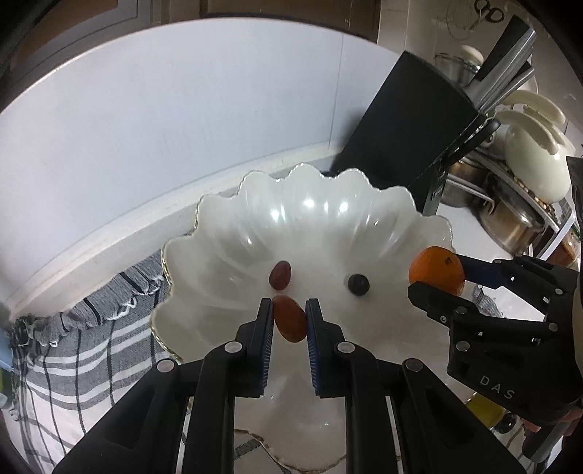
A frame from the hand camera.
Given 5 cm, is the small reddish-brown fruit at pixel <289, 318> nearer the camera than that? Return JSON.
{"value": false}
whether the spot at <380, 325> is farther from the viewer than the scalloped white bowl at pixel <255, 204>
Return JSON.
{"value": false}
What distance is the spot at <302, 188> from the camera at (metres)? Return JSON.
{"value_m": 0.253}
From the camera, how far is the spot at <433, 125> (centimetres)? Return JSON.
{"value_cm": 17.9}
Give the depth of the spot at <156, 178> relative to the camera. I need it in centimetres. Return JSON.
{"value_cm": 20.8}
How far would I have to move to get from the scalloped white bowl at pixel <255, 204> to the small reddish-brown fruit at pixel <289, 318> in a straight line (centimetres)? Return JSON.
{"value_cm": 15.1}
